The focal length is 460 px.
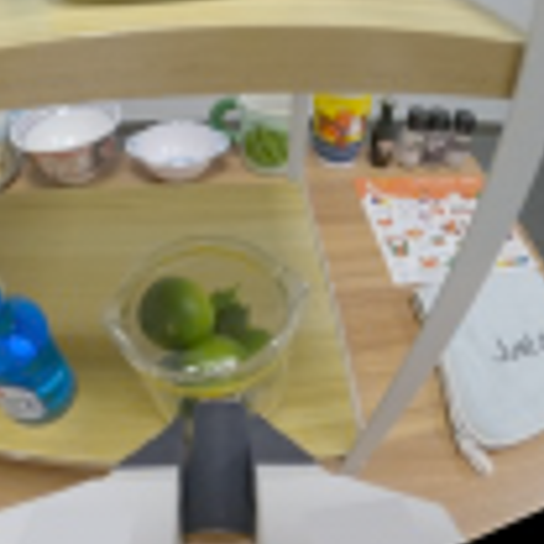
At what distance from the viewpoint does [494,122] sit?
2214mm

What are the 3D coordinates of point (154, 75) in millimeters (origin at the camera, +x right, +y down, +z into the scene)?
(-16, -28, 59)

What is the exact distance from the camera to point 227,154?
2.030ft

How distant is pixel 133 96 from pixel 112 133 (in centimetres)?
50.2

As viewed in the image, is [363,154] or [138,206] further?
[363,154]

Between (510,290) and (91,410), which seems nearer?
(91,410)

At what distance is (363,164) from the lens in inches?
24.46

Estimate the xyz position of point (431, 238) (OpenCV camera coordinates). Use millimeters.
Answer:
(191, -35, 521)

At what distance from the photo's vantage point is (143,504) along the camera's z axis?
0.082m

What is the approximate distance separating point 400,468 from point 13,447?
283 mm

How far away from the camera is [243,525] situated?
0.098 meters

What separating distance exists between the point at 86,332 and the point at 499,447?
0.330m

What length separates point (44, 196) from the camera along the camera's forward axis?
0.292 m

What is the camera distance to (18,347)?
5.82 inches

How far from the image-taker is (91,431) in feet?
0.600

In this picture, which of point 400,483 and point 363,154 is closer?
point 400,483

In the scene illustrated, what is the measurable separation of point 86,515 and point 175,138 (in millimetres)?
552
